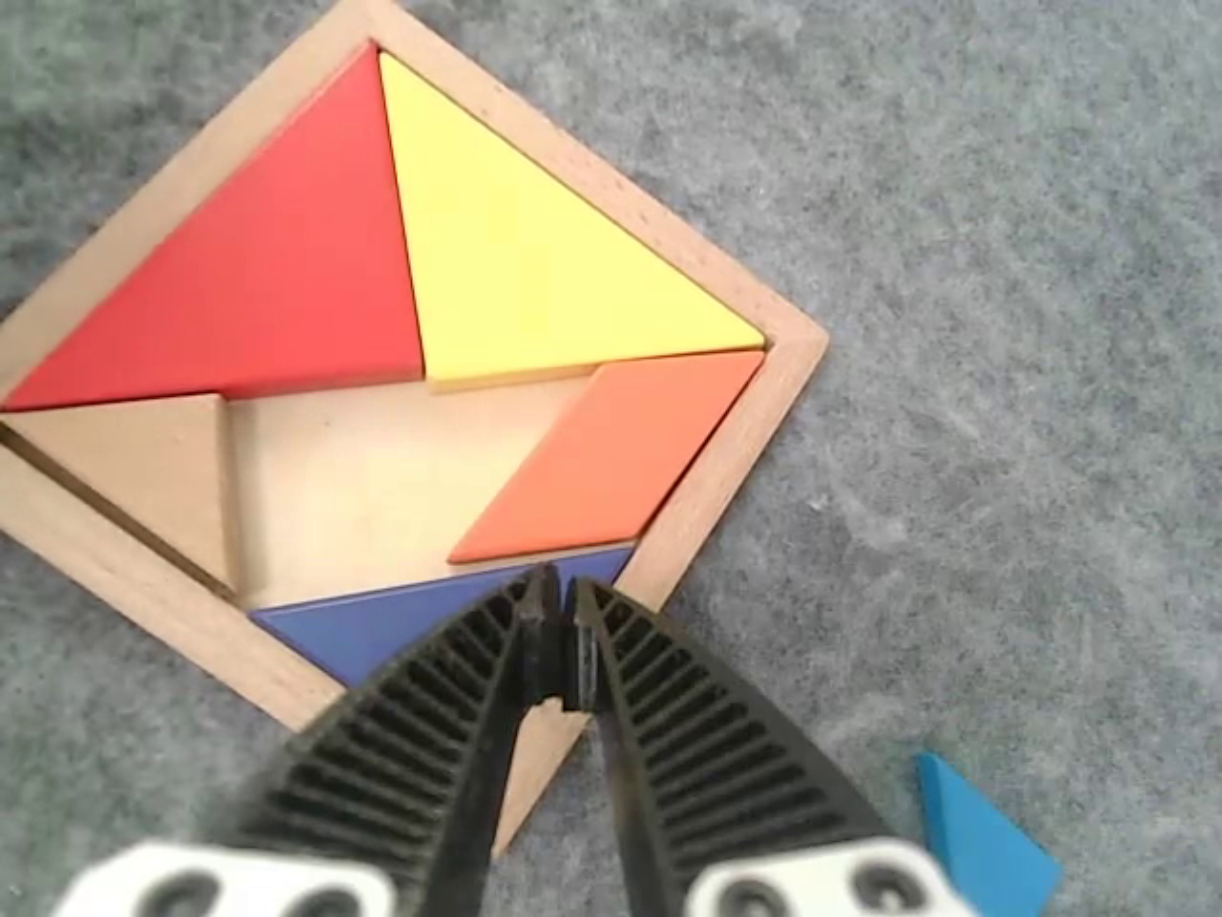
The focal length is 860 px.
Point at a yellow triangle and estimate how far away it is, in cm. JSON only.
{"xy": [526, 251], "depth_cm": 17.0}
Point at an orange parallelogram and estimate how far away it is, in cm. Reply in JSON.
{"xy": [602, 461], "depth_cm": 16.5}
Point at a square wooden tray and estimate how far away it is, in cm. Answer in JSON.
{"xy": [785, 375], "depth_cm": 17.9}
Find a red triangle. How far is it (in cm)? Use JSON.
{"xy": [251, 270], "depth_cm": 15.7}
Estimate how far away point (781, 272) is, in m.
0.20
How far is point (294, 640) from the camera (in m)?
0.15
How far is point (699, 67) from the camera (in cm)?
20.1
